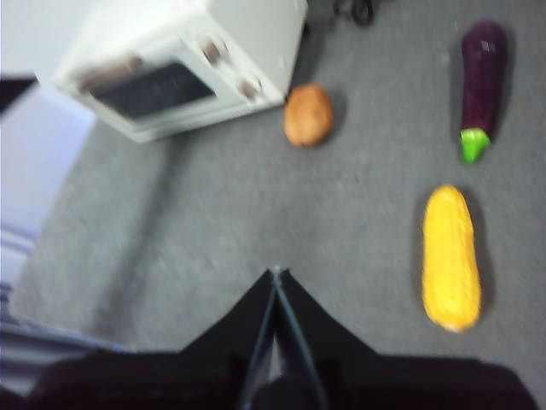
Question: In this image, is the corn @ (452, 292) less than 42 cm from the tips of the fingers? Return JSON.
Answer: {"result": true}

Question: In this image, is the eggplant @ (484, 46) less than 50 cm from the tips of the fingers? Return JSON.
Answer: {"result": true}

